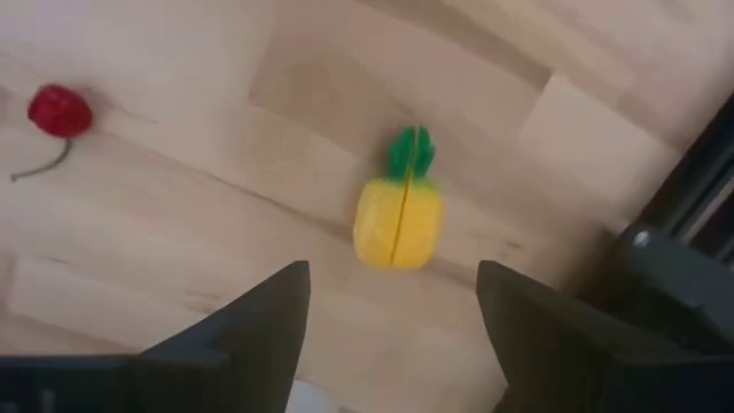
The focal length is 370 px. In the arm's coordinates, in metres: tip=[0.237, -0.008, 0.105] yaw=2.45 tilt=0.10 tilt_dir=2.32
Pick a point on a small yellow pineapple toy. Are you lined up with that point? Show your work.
Small yellow pineapple toy: at (401, 204)
Where the gripper would land: (360, 164)
Offset right in the picture ≈ 0.019 m
Offset up in the picture ≈ -0.013 m
Picture right, in the arm's axes = (cos(yaw), sin(yaw)) = (cos(2.45), sin(2.45)) = (-0.770, 0.638)
Picture up, in the arm's axes = (-sin(yaw), cos(yaw)) = (-0.638, -0.770)
Move = offset right * picture right + offset up * picture up = 0.019 * (-0.770, 0.638) + (-0.013) * (-0.638, -0.770) = (-0.006, 0.022) m
New position = tip + move = (0.237, -0.008) + (-0.006, 0.022) = (0.231, 0.014) m
Distance to move = sqrt((-0.006)^2 + 0.022^2) = 0.023 m
Lined up (within 0.02 m)? 0.023 >= 0.02, so no
